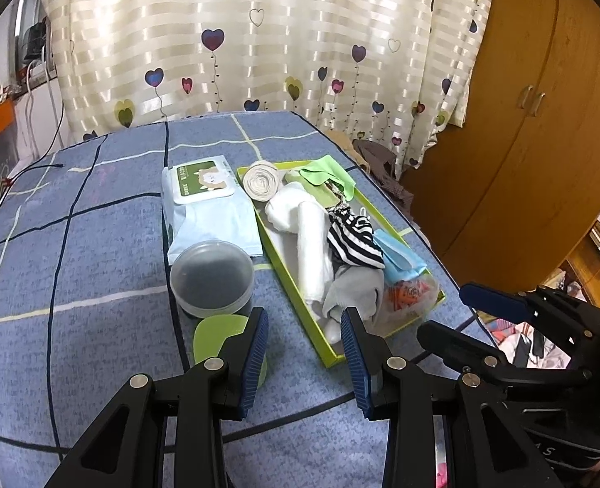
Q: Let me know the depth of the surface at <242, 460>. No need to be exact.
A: The depth is 14 cm.
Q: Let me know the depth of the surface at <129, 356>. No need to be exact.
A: The depth is 18 cm.
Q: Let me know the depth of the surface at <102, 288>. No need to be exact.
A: The depth is 22 cm.
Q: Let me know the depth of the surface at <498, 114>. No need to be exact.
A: The depth is 62 cm.
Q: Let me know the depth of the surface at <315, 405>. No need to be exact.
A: The depth is 18 cm.
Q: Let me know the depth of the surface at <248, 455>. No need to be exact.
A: The depth is 15 cm.
